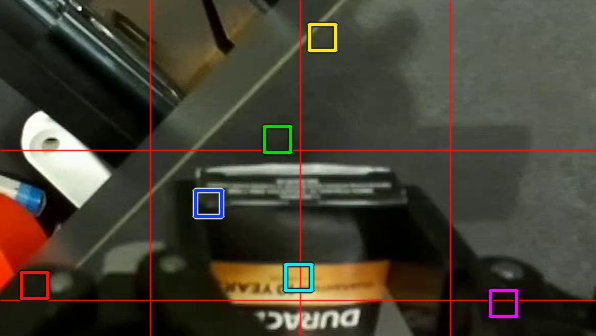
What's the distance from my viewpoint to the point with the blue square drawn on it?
Around 15.1 cm.
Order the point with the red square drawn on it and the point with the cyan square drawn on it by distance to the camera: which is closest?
The point with the red square drawn on it is nearer the lens.
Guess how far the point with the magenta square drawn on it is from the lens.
Approximately 12.2 cm.
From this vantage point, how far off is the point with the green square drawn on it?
20.4 cm, roughly.
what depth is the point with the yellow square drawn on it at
Depth: 19.5 cm.
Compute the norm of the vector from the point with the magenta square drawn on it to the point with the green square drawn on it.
Around 9.4 cm.
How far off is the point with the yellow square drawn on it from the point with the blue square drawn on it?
Estimated: 6.4 cm.
